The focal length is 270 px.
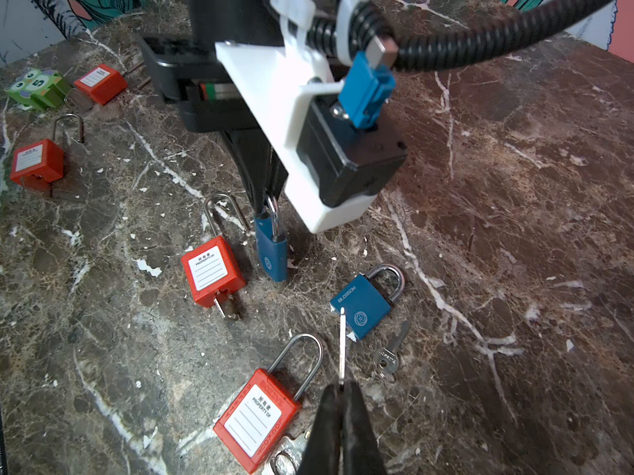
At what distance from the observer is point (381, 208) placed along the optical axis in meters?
0.260

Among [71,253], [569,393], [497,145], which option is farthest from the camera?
[71,253]

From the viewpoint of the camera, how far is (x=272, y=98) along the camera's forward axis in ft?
0.380

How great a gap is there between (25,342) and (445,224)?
389mm

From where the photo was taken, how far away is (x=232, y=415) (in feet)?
0.613

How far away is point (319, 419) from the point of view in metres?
0.072

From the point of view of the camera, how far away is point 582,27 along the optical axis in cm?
34.9

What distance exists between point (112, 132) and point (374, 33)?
404mm

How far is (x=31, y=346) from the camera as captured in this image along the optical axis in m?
0.254

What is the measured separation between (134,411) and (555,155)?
43.7 cm

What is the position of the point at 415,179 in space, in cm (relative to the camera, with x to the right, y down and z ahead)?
(10.2, -5.5, 26.9)

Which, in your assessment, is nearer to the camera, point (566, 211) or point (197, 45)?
point (197, 45)

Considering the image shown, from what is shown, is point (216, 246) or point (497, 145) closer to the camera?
point (216, 246)

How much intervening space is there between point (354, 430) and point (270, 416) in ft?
0.466

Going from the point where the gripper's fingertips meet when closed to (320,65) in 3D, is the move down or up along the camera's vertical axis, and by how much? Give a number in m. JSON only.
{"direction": "up", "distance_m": 0.113}

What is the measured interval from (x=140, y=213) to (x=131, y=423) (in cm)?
18.5

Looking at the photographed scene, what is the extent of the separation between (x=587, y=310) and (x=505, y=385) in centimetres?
9.0

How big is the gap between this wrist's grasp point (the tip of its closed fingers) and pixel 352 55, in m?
0.110

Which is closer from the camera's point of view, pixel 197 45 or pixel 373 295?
pixel 197 45

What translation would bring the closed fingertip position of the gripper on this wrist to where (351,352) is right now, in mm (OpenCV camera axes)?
(21, 33, 116)

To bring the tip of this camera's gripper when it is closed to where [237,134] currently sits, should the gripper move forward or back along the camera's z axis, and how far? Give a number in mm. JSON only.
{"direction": "forward", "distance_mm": 56}

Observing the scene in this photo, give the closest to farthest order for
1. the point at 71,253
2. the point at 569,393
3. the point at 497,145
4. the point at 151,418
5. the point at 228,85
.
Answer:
the point at 228,85
the point at 569,393
the point at 151,418
the point at 497,145
the point at 71,253

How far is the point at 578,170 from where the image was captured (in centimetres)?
24.5

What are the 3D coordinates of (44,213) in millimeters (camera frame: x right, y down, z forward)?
(-298, -25, 321)

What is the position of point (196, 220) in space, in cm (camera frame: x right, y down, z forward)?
(-12.2, -1.6, 28.7)

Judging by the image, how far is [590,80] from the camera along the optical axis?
0.292 m

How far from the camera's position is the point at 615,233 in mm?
214
